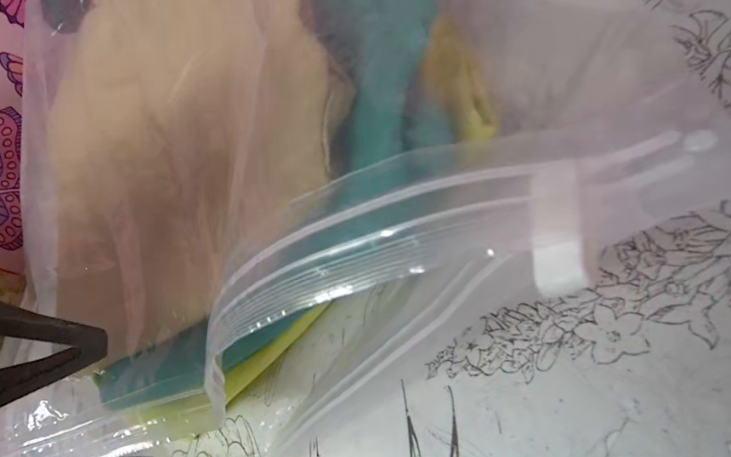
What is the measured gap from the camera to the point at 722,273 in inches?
8.20

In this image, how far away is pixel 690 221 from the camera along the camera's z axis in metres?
0.22

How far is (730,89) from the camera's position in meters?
0.22

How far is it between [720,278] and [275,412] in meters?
0.20

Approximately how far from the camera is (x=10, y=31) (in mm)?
755

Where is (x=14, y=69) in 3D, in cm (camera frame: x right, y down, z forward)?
(-49.7, -21.4, 75.2)

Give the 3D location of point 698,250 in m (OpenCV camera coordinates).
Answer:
(0.103, 0.009, 0.214)

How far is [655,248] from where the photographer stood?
0.22 meters

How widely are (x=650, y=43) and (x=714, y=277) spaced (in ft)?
0.28

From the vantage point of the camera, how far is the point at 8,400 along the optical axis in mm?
238

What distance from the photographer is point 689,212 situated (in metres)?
0.22

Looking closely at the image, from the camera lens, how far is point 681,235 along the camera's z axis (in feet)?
0.72

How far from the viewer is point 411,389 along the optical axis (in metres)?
0.26

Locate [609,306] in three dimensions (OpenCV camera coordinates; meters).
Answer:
(0.081, 0.027, 0.224)

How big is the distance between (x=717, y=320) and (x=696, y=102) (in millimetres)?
67

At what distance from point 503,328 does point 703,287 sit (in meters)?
0.06
